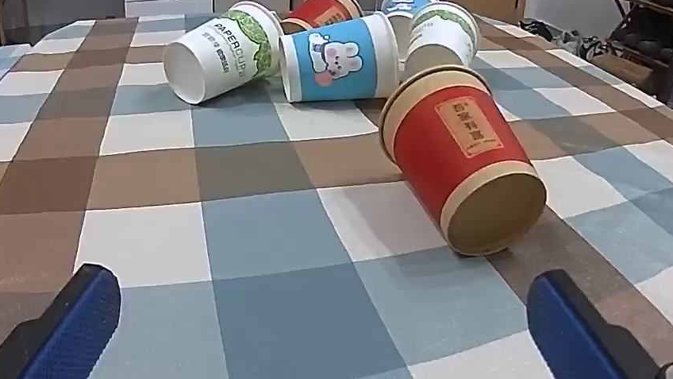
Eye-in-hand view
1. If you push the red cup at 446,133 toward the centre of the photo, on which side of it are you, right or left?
right
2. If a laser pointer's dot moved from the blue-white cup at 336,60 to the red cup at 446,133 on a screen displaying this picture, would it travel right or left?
right
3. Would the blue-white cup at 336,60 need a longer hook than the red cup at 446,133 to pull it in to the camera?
yes
